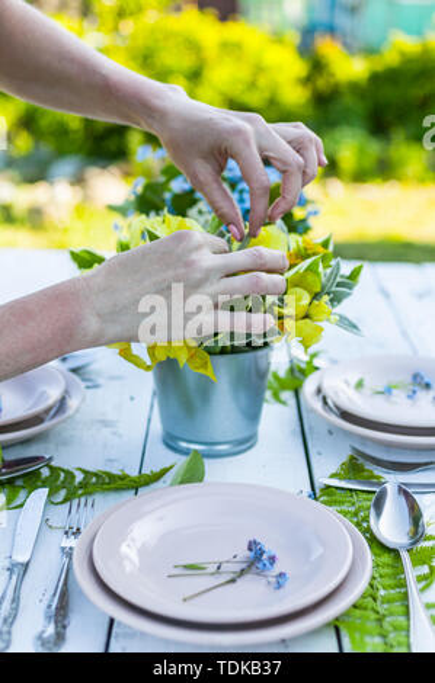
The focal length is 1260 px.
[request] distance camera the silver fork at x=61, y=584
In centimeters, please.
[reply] About 111.8 centimeters
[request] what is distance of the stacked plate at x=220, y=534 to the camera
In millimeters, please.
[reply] About 1169 millimeters
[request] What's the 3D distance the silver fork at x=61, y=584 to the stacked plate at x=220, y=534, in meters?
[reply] About 0.155 meters
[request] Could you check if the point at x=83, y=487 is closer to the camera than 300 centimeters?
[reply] Yes
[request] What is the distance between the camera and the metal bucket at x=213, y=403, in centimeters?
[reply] About 137.1 centimeters
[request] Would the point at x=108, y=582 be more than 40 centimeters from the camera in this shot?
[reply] Yes
